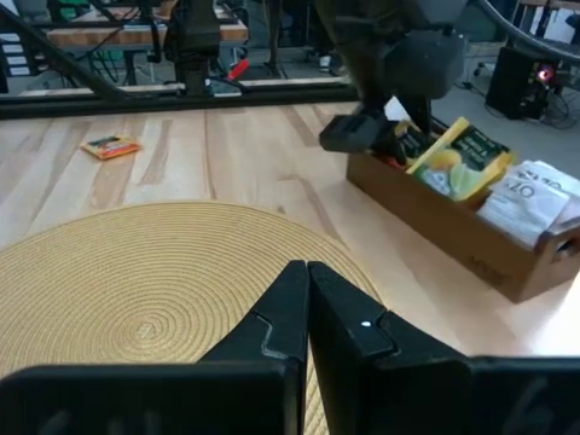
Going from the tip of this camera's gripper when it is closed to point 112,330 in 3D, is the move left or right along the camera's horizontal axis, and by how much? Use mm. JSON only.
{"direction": "left", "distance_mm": 135}

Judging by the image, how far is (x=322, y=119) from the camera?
2.250 feet

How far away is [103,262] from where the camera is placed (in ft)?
1.124

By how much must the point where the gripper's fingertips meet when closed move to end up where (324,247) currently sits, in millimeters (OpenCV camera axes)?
(26, 9, 262)

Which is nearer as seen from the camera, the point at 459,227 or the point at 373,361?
the point at 373,361

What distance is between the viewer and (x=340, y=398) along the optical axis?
7.3cm

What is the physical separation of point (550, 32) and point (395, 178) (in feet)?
13.872

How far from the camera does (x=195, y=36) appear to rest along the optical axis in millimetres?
639

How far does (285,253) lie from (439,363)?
32.5 centimetres

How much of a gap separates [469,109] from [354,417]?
13.048 ft

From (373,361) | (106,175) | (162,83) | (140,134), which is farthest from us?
(162,83)

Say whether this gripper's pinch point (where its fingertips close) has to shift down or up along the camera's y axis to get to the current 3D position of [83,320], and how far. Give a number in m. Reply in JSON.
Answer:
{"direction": "down", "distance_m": 0.059}

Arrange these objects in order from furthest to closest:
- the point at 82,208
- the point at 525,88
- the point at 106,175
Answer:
the point at 525,88, the point at 106,175, the point at 82,208

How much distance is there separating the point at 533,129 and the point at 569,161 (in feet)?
1.966

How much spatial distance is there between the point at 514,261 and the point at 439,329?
78 mm

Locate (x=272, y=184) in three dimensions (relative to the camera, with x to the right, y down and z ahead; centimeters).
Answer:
(-2.2, -4.0, 47.6)

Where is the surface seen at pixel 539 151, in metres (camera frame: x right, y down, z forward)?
(1.761, -0.465, 2.806)

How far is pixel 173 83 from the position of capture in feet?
2.497

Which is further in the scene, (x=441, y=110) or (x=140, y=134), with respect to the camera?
(x=441, y=110)

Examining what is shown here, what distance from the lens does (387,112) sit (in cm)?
42.0

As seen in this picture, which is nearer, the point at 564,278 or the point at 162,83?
the point at 564,278

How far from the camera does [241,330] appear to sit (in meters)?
0.067

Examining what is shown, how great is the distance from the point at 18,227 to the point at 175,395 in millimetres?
440

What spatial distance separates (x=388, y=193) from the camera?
1.380 ft

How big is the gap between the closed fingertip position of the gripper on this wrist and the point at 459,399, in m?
0.074

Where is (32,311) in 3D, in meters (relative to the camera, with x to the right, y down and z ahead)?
(-0.197, 0.072, 0.290)

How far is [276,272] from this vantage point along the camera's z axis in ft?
1.111
